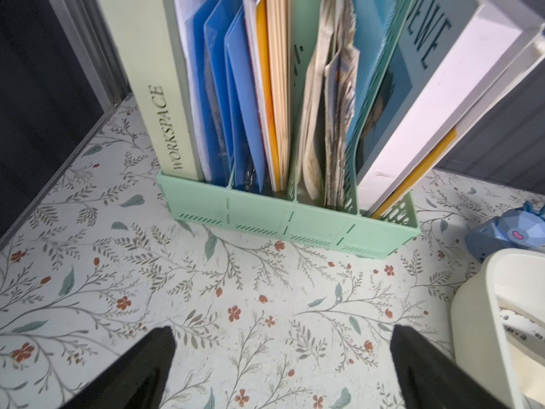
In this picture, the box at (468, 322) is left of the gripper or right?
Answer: right
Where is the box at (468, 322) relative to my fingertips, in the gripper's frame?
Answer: 0.228 m right / 0.156 m down / 0.127 m forward
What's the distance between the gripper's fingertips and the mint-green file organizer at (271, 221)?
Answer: 0.214 m
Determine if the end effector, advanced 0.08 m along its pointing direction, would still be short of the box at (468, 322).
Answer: yes
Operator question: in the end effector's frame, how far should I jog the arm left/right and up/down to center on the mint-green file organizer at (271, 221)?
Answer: 0.010 m left / 0.068 m down
